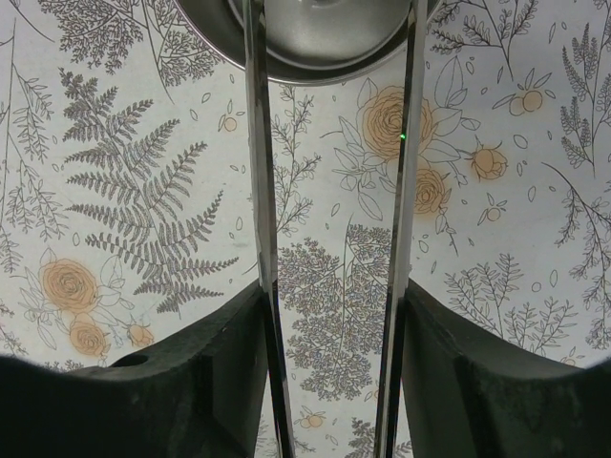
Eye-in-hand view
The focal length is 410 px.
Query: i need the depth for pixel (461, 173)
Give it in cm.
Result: about 22.6 centimetres
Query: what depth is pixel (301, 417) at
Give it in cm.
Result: about 29.6 centimetres
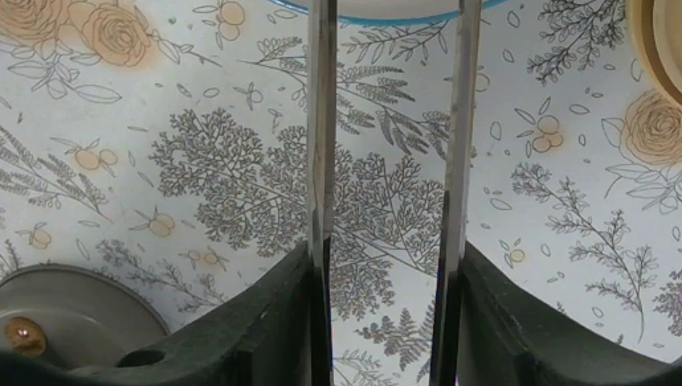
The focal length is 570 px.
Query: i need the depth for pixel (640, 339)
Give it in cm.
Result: about 30.2 centimetres
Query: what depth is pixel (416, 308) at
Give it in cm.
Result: about 30.8 centimetres
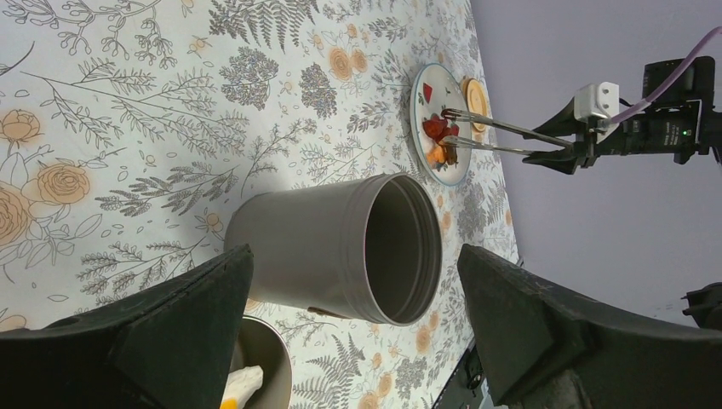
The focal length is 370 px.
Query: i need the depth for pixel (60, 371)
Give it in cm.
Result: about 5.4 centimetres
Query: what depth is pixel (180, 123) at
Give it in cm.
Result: about 29.5 centimetres
